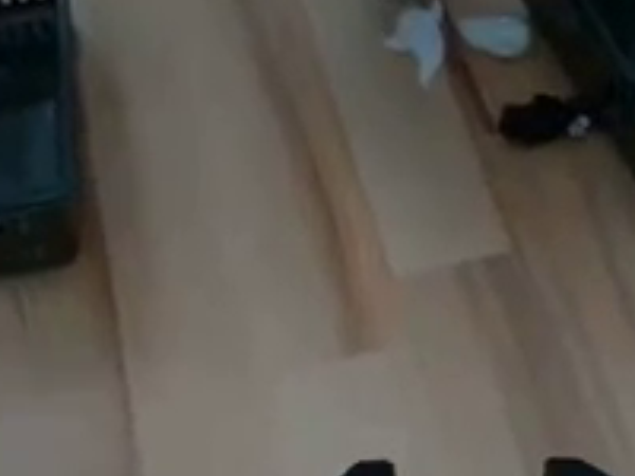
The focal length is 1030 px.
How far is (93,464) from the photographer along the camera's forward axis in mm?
318

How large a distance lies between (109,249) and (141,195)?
0.082 ft

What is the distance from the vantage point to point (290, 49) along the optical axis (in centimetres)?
41.8

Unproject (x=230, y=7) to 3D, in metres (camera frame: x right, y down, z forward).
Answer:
(-0.035, -0.093, 0.433)

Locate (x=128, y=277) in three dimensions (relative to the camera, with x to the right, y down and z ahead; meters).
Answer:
(-0.064, 0.014, 0.359)

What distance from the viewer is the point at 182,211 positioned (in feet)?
1.227

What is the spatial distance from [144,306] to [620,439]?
16.1 cm

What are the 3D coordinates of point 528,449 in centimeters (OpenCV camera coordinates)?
(6.5, 6.5, 31.3)

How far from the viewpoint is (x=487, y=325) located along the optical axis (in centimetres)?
34.0

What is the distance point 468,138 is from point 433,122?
0.049 ft

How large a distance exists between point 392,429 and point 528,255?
0.081 meters

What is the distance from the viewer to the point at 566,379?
32.6 centimetres

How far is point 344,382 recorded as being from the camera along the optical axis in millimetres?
330

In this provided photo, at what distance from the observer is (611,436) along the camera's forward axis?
1.030ft

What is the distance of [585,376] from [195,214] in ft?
0.481

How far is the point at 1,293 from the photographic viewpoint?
357 millimetres

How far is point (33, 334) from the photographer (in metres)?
0.347

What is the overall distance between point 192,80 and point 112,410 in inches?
5.58
